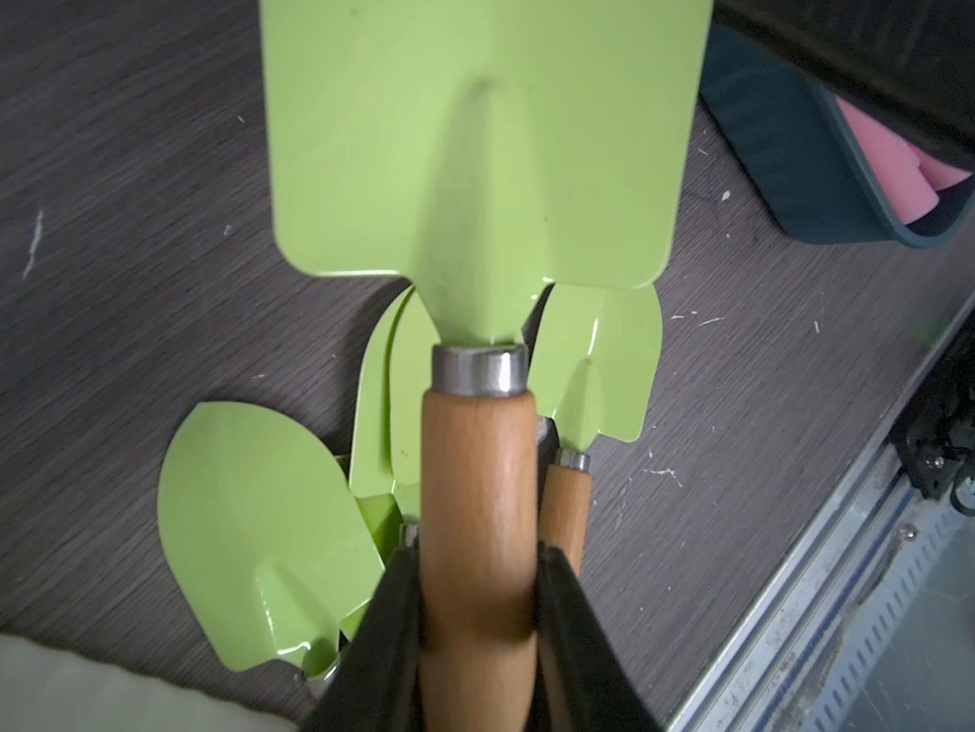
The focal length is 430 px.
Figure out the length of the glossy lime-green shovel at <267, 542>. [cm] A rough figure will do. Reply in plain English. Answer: In the real world, the longest dimension of the glossy lime-green shovel at <267, 542> is about 11 cm.
